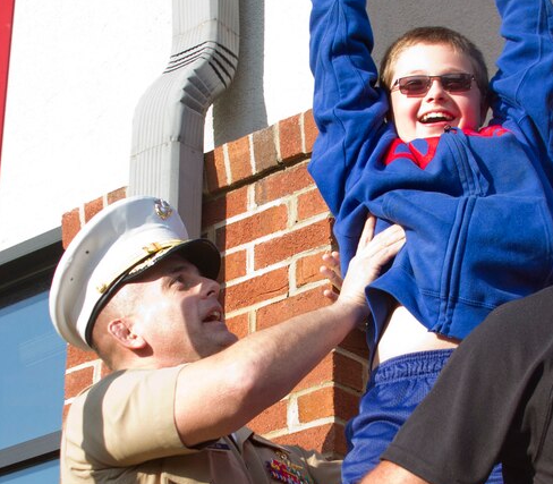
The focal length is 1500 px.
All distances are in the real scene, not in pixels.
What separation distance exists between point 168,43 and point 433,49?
135 cm

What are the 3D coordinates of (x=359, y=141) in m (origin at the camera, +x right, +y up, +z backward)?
(0.19, 0.23, -3.46)

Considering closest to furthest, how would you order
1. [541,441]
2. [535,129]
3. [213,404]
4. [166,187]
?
1. [541,441]
2. [213,404]
3. [535,129]
4. [166,187]

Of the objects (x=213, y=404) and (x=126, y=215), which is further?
(x=126, y=215)

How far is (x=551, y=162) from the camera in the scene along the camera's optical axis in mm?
3435

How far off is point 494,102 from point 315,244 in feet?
2.00

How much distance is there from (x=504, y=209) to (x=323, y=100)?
626 millimetres

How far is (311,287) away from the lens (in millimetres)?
3816

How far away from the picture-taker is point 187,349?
3.32 meters

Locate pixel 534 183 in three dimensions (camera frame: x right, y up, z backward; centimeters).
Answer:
(56, 13, -327)

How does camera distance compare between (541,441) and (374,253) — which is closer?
(541,441)

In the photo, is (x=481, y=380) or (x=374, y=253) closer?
(x=481, y=380)

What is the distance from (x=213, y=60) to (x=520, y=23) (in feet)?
3.39

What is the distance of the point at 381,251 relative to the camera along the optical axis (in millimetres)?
3262

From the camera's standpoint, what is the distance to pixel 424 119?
3.45 m

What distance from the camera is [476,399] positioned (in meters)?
2.30

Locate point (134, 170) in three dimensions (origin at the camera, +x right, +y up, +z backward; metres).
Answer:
(-0.40, 0.20, -4.21)

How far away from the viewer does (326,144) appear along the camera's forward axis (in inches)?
140

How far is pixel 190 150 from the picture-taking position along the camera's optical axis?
13.7 ft

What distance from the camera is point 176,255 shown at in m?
3.46

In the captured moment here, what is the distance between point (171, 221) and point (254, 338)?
71cm

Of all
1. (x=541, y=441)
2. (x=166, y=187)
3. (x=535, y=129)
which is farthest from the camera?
(x=166, y=187)

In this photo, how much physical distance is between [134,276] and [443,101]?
32.1 inches
